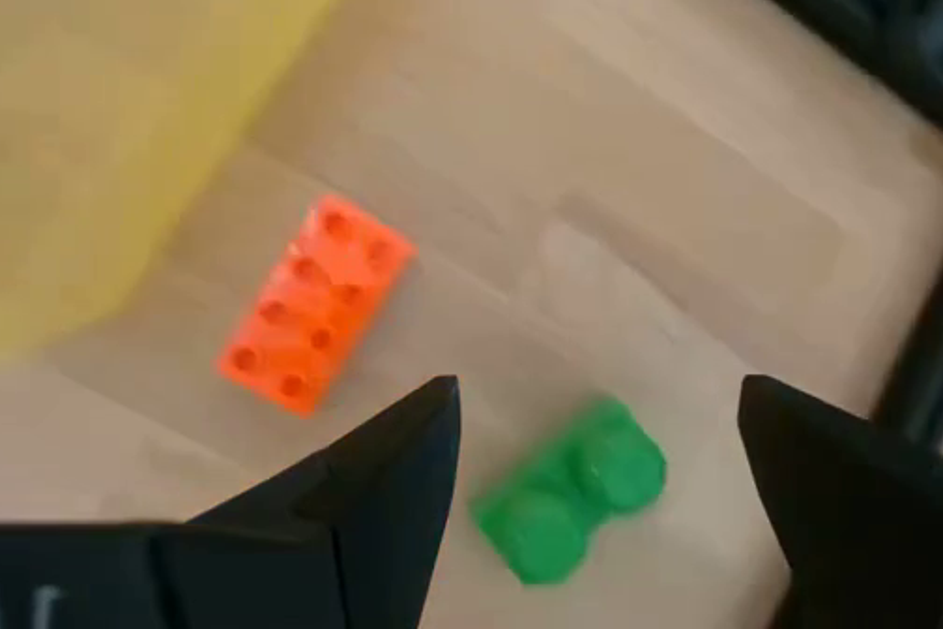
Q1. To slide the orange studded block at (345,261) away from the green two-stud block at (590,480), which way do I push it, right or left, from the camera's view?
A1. left

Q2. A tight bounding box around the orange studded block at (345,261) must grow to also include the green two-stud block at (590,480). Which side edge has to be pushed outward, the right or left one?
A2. right

